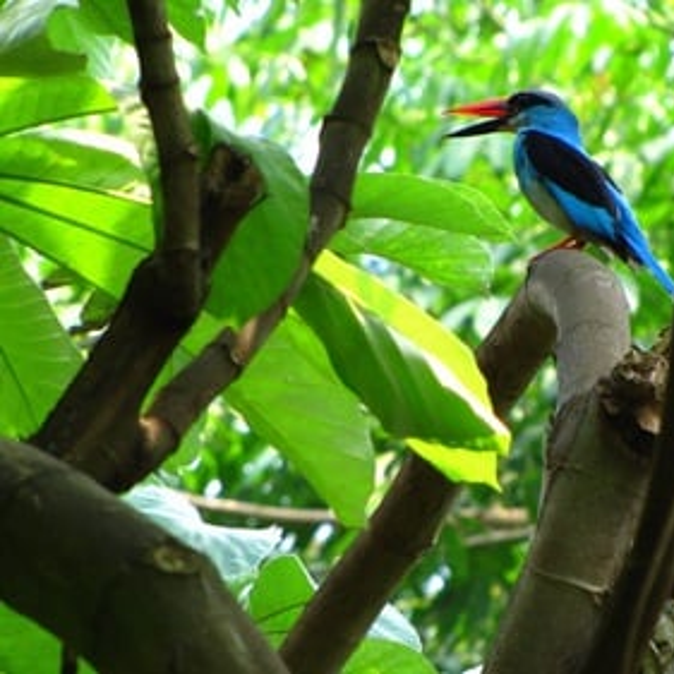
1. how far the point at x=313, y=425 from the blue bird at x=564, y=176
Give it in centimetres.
126.7
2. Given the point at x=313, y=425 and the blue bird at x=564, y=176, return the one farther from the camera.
blue bird at x=564, y=176
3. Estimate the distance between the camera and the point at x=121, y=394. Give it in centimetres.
95.5
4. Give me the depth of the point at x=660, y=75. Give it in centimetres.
287.1
